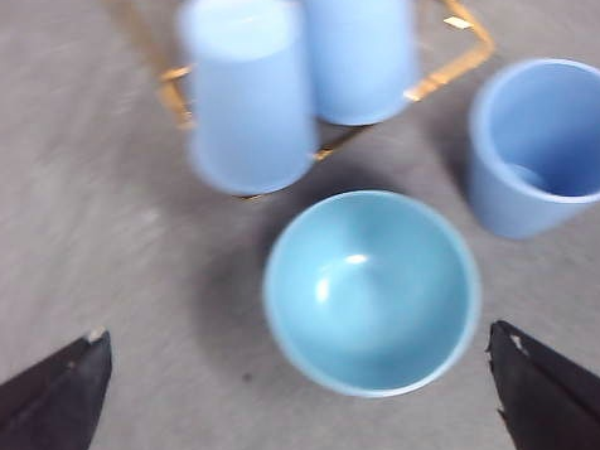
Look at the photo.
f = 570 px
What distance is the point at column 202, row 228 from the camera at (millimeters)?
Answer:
~417 mm
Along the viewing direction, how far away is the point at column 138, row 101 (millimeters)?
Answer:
~459 mm
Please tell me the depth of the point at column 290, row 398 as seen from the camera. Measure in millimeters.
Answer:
~371 mm
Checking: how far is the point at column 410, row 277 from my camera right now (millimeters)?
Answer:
~369 mm
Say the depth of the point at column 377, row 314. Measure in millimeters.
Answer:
~372 mm
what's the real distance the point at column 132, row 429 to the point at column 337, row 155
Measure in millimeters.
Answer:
~233 mm
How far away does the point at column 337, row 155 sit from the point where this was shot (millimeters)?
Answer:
~425 mm
